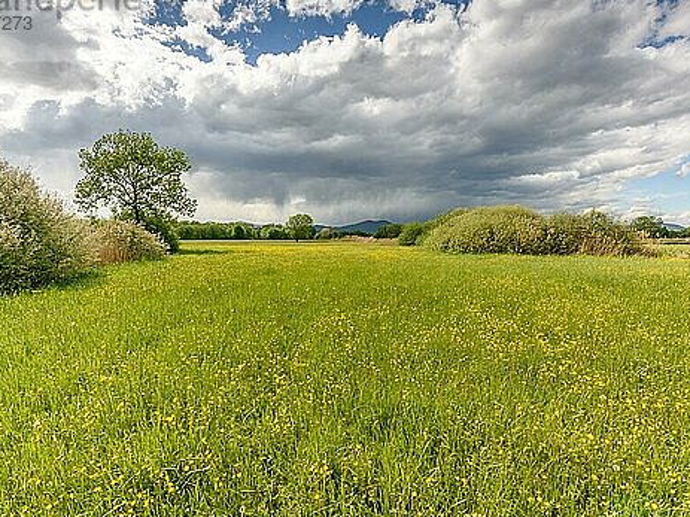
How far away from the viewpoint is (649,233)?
3374 centimetres

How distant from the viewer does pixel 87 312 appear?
30.8 ft

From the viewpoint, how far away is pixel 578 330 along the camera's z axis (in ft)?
24.5

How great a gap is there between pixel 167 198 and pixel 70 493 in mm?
45599

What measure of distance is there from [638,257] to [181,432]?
34753 mm

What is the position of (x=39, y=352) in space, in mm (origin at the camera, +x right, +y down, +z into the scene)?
(-4465, 1376, 6705)

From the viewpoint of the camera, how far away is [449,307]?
9521 mm

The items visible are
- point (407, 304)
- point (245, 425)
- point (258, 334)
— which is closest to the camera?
point (245, 425)

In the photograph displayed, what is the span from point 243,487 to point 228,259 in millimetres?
23373

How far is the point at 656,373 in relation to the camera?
214 inches

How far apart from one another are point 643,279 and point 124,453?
15.7 meters

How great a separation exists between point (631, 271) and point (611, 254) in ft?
59.4

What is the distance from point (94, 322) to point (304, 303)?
4.07 m

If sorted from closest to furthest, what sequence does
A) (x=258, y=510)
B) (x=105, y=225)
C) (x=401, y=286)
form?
(x=258, y=510), (x=401, y=286), (x=105, y=225)

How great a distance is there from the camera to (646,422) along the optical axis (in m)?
4.11

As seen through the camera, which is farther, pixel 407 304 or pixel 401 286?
pixel 401 286

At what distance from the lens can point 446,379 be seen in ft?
17.5

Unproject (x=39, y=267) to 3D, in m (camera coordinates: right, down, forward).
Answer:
(-9.56, 0.27, 14.31)

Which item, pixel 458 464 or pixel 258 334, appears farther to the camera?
pixel 258 334

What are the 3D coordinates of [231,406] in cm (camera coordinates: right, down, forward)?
(-117, 155, 467)

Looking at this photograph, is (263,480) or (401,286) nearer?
(263,480)

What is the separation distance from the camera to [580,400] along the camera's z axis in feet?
15.2

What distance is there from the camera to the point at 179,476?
361cm
